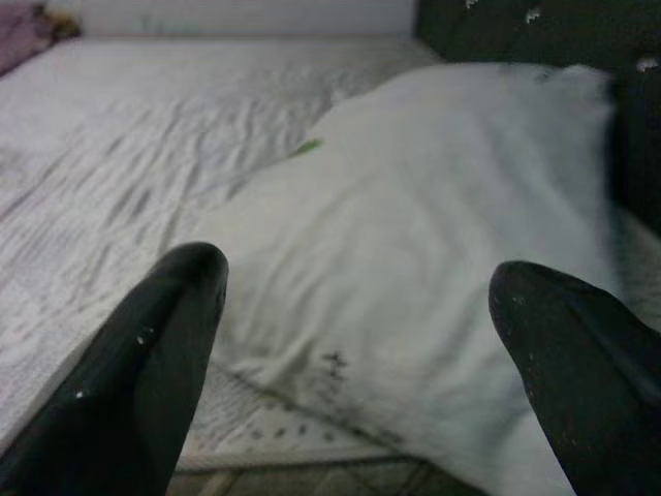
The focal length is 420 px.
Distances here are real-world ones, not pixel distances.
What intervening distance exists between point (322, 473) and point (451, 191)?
0.217m

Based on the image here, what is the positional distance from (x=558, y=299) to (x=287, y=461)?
27.3 centimetres

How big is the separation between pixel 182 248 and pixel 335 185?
220 mm

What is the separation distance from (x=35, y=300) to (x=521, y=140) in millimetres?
471

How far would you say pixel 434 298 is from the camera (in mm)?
238

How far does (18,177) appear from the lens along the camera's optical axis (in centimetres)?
61.2

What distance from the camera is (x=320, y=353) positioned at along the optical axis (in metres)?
0.264

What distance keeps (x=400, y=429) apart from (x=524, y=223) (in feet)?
0.479

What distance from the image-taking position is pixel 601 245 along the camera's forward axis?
10.33 inches

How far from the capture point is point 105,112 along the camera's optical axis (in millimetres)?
820

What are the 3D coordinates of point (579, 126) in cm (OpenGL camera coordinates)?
(23.7, 11.7, -40.6)

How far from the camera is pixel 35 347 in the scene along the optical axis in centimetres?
36.7

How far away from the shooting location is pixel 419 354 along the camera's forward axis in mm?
231

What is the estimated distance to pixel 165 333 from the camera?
0.066 m

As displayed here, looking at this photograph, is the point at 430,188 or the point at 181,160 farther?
the point at 181,160

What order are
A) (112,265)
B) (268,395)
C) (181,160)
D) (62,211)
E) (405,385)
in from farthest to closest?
(181,160), (62,211), (112,265), (268,395), (405,385)

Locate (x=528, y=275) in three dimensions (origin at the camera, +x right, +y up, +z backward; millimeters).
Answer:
(41, -6, -89)

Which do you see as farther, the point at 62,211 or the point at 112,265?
the point at 62,211

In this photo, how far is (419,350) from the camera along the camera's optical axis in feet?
0.759

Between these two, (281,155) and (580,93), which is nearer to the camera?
(580,93)

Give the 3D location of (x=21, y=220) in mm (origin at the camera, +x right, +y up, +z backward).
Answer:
(-388, 34, -521)

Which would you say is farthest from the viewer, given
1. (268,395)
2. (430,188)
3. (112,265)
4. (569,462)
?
(112,265)

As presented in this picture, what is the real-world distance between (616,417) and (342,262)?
20.8 centimetres
